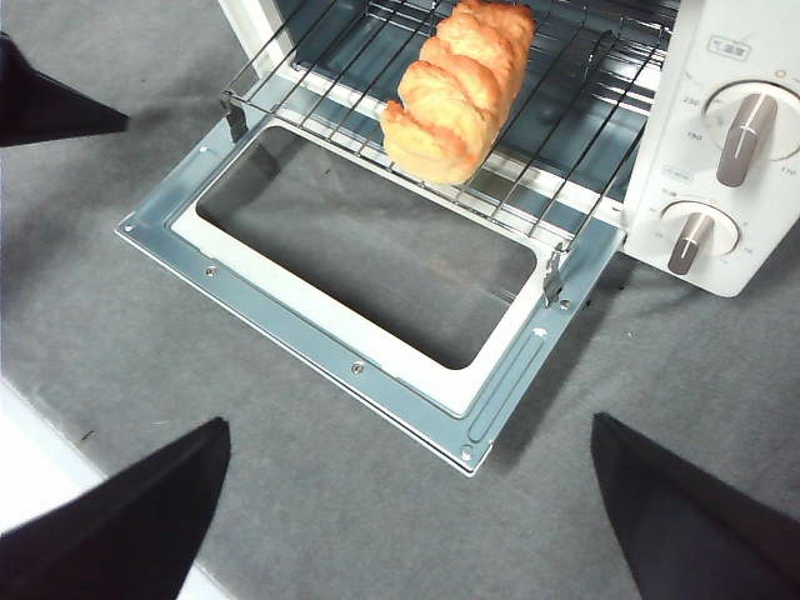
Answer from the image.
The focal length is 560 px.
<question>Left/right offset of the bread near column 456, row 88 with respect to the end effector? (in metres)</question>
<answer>right: 0.023 metres</answer>
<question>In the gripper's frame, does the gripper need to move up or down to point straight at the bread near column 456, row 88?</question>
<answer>up</answer>
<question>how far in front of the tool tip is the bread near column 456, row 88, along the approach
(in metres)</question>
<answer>0.201 metres</answer>
